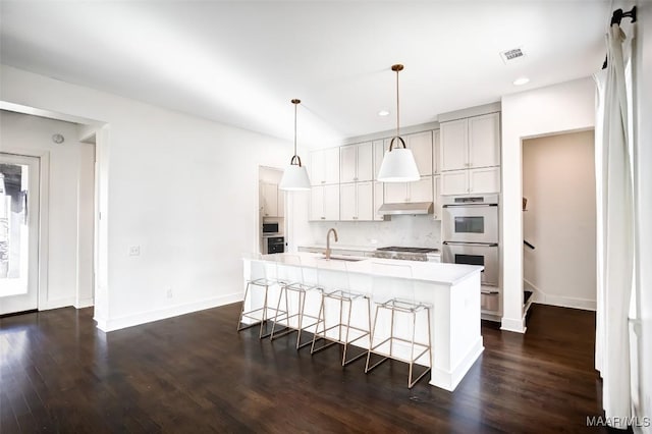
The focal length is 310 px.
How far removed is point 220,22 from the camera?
7.78ft

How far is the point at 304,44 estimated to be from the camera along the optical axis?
265 centimetres

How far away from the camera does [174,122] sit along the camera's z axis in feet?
14.5

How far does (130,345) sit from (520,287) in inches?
178

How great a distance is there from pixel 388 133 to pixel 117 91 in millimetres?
4029

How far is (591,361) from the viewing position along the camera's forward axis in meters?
2.88

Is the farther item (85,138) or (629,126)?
(85,138)

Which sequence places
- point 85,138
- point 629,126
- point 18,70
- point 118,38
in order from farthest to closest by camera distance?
point 85,138 → point 18,70 → point 118,38 → point 629,126

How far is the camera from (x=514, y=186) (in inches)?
149

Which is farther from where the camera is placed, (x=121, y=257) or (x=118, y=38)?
(x=121, y=257)

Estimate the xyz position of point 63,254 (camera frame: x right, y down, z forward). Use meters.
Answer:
(-4.13, 0.59, 4.84)

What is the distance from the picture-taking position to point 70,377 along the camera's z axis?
8.70ft

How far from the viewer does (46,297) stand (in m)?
4.67

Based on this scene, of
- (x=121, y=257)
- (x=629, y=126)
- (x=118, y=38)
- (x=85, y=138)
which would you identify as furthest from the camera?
(x=85, y=138)

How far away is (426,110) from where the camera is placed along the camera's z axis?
14.3ft

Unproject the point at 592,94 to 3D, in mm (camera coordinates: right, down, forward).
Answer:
(2883, -1329, 3322)

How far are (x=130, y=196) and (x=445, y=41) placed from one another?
398cm

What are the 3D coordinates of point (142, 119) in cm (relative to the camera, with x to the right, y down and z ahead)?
(-244, -129, 407)

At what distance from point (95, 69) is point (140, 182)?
4.57 ft

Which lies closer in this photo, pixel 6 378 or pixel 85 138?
pixel 6 378

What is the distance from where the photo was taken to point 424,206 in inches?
191

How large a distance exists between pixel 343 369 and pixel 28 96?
420 centimetres

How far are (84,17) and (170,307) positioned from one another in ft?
11.3
